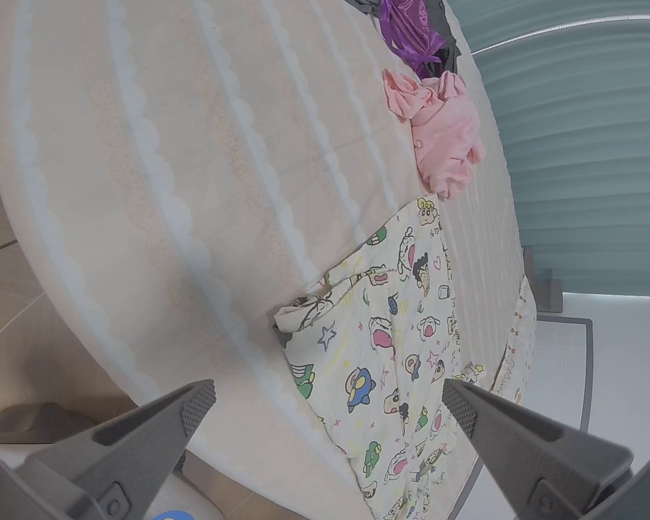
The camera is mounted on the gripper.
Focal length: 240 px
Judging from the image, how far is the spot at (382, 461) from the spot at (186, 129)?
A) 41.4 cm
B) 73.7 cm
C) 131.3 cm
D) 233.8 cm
A) 41.4 cm
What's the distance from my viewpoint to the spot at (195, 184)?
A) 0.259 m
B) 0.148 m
B) 0.148 m
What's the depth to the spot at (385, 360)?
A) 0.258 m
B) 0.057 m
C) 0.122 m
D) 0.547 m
A) 0.258 m
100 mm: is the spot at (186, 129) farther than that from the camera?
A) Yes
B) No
A) Yes
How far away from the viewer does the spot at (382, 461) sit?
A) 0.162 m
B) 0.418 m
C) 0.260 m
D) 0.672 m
C) 0.260 m
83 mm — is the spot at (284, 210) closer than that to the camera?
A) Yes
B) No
B) No
